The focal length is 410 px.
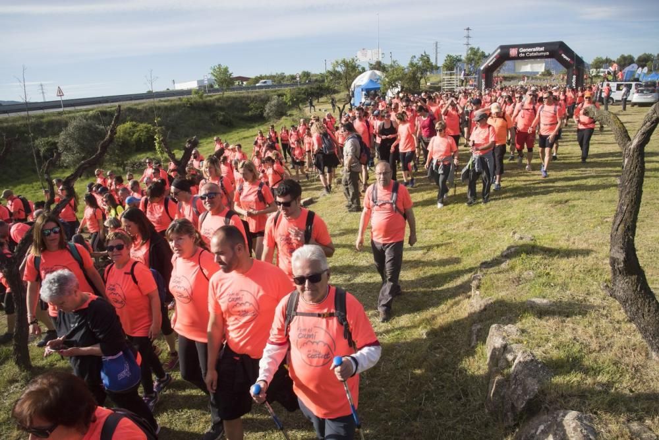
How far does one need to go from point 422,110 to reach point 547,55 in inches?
1176

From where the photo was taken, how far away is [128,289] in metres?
3.92

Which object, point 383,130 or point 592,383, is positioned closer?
point 592,383

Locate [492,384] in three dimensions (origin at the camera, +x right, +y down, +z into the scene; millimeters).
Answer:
(1448, 1457, 3662)

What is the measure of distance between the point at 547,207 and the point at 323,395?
7.04 meters

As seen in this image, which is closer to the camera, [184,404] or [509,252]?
[184,404]

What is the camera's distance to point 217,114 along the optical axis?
4734 centimetres

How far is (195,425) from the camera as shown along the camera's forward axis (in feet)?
13.8

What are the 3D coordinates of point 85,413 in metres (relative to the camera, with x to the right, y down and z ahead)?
(-1.21, 0.96, 2.04)

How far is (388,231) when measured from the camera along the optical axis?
17.6 ft

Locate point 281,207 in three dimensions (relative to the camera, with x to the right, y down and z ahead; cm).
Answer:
(-49, -13, 424)

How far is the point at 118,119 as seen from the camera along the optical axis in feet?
19.3

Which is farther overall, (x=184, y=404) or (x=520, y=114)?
(x=520, y=114)

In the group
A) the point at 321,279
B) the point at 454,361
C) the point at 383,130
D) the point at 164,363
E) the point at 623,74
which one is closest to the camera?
the point at 321,279

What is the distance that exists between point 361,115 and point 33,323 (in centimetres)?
1058

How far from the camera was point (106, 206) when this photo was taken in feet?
26.3

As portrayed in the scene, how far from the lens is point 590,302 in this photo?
4336mm

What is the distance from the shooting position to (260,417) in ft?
13.8

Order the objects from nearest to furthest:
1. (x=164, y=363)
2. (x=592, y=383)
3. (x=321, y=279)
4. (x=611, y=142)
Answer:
(x=321, y=279) → (x=592, y=383) → (x=164, y=363) → (x=611, y=142)

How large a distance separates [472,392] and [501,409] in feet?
1.37

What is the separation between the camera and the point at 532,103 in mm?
12023

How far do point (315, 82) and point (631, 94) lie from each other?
47353 mm

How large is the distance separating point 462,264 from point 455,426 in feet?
11.4
